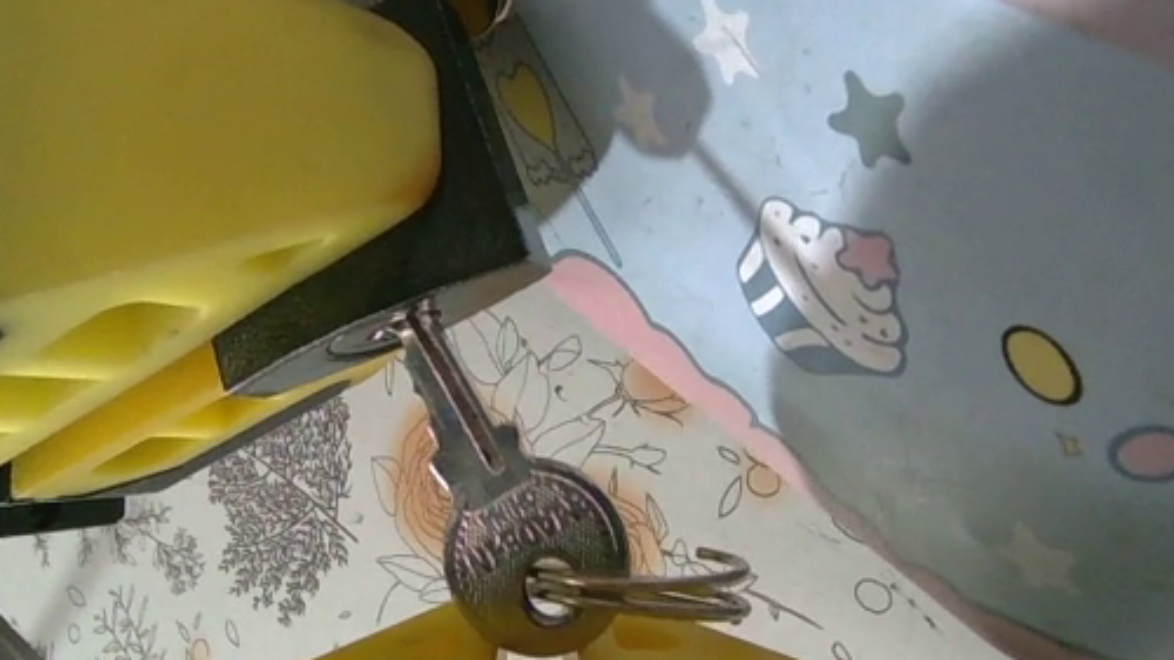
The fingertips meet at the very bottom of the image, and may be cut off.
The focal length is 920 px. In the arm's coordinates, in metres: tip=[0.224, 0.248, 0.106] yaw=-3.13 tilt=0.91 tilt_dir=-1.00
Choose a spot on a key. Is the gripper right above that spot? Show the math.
Key: at (517, 550)
Where the gripper would land: (817, 602)
Offset right in the image ≈ 0.009 m, after correcting for the viewing angle (in raw pixels, the point is left of the landing spot)
Offset up in the image ≈ 0.009 m
Image right, in the arm's axes = (cos(yaw), sin(yaw)) = (cos(-3.13), sin(-3.13)) = (-1.000, -0.012)
Image up, in the arm's axes = (-sin(yaw), cos(yaw)) = (0.012, -1.000)
Move = offset right × image right + offset up × image up = 0.009 × (-1.000, -0.012) + 0.009 × (0.012, -1.000) = (-0.009, -0.009) m
Goal = tip + move = (0.224, 0.248) + (-0.009, -0.009) = (0.215, 0.239) m
Distance to move = √((-0.009)² + (-0.009)²) = 0.013 m
Lined up (within 0.02 m)? 0.013 < 0.02, so yes
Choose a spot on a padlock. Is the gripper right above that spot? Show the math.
Padlock: at (477, 210)
Where the gripper would land: (817, 602)
Offset right in the image ≈ 0.012 m, after correcting for the viewing angle (in raw pixels, the point is left of the landing spot)
Offset up in the image ≈ 0.036 m
Image right, in the arm's axes = (cos(yaw), sin(yaw)) = (cos(-3.13), sin(-3.13)) = (-1.000, -0.012)
Image up, in the arm's axes = (-sin(yaw), cos(yaw)) = (0.012, -1.000)
Move = offset right × image right + offset up × image up = 0.012 × (-1.000, -0.012) + 0.036 × (0.012, -1.000) = (-0.012, -0.036) m
Goal = tip + move = (0.224, 0.248) + (-0.012, -0.036) = (0.212, 0.212) m
Distance to move = √((-0.012)² + (-0.036)²) = 0.038 m
Lined up (within 0.02 m)? 0.038 ≥ 0.02, so no
